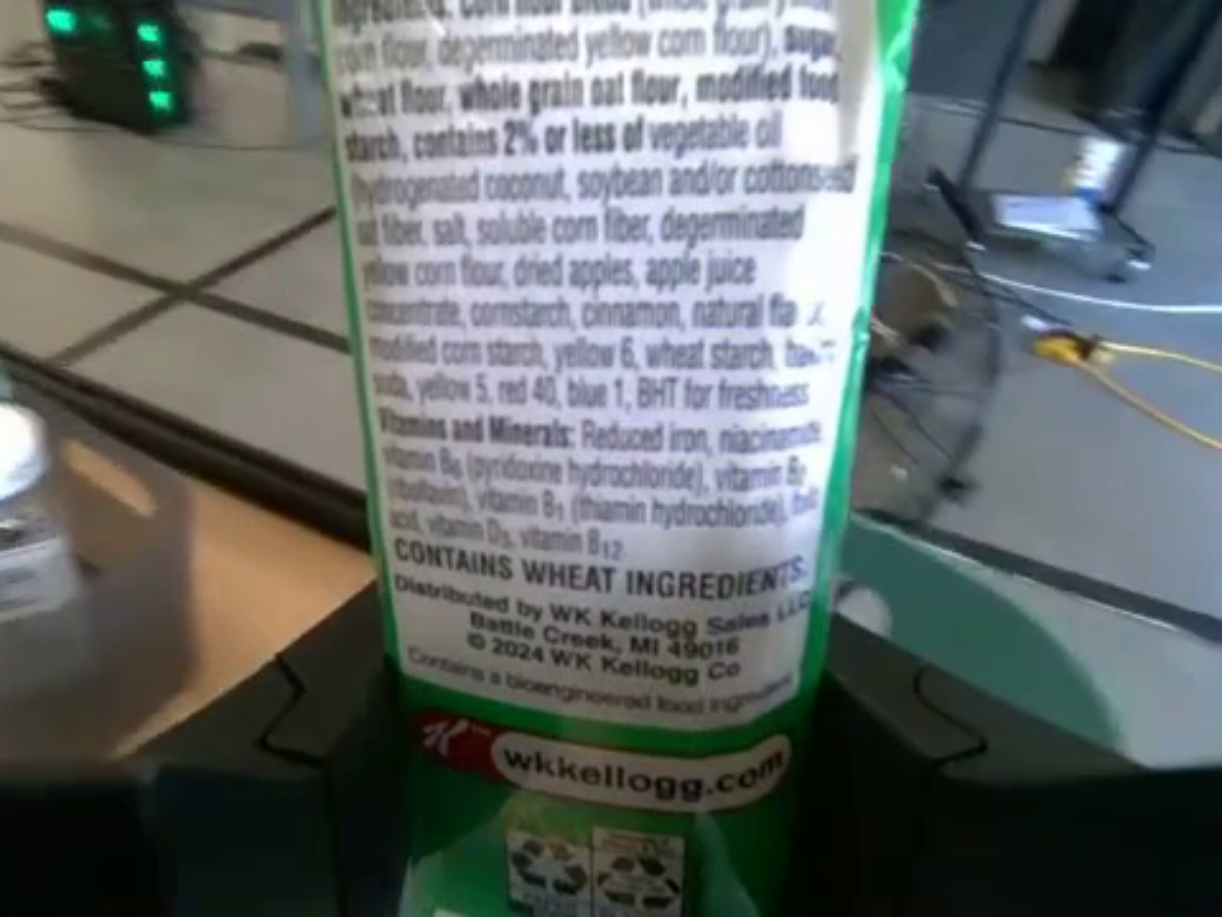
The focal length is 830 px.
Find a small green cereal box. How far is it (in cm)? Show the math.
Pixel: (609, 436)
Endpoints: (365, 458), (851, 458)
Span in the image = 851 - 365 = 486 px
Actual span ~ 4.0 cm
Depth = focal length * actual span / span in the image = 830 * 4.0 / 486 = 6.8 cm
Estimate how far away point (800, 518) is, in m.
0.064
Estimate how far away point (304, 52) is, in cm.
321.4
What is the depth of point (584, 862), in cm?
7.6
